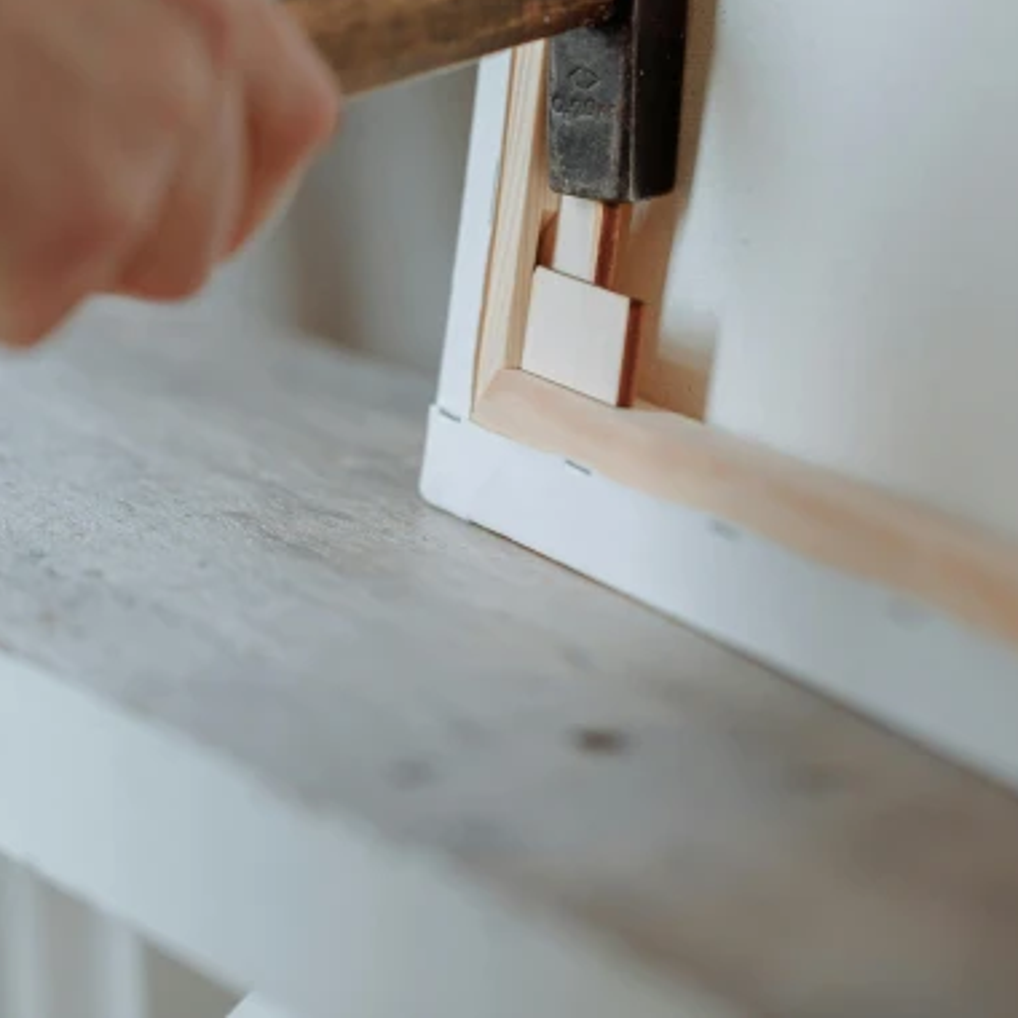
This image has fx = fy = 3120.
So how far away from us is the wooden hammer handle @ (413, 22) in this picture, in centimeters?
57 centimeters.
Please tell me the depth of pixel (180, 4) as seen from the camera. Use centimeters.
51 centimeters.
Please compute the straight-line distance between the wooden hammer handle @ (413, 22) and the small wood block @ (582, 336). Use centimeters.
9 centimeters.
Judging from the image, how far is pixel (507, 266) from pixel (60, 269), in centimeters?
17 centimeters.
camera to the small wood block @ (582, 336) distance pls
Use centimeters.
64 centimeters.
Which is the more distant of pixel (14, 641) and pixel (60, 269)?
Pixel (14, 641).
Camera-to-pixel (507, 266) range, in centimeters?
65 centimeters.
